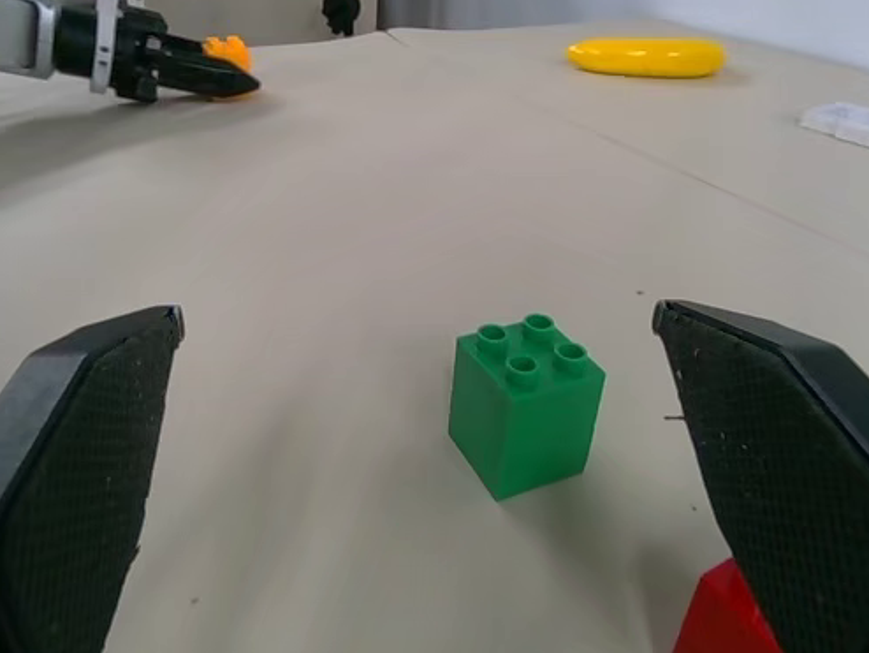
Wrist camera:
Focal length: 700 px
**Question:** please estimate depth for the green cube
Use centimeters. Roughly is fine. Write numbers in words.
**Answer:** nineteen centimetres

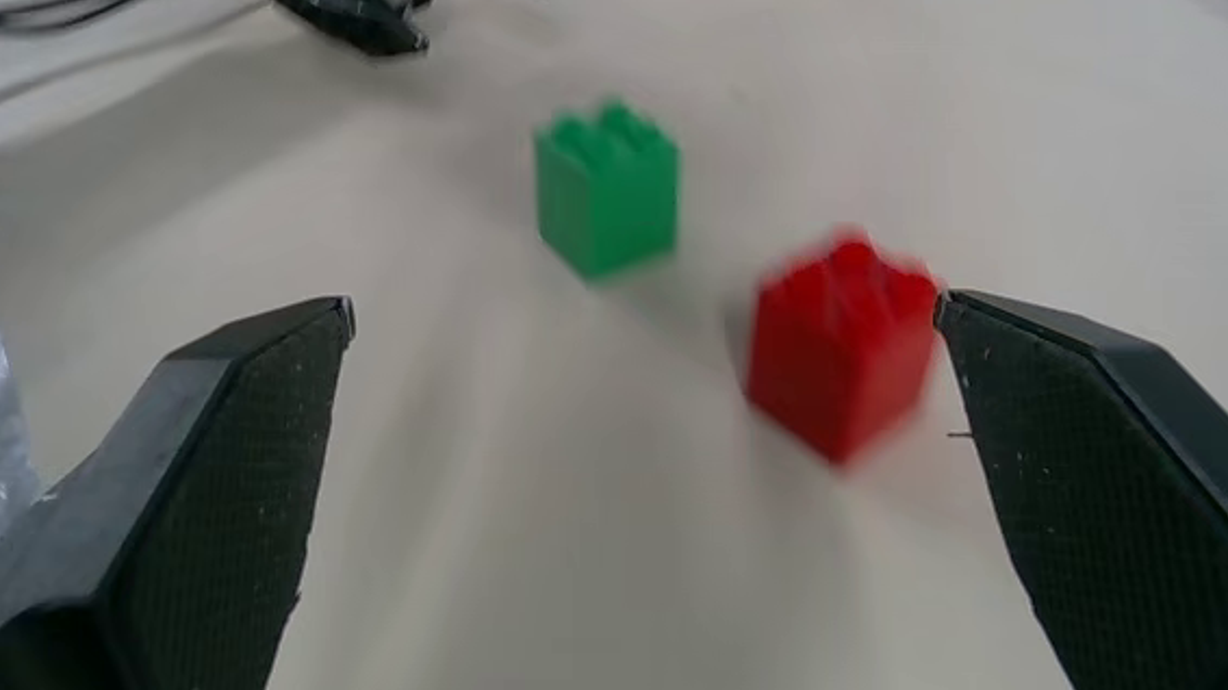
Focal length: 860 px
**Question:** please estimate depth for the red cube at (845, 322)
Use centimeters. Roughly is fine. Write numbers in words.
**Answer:** eighteen centimetres

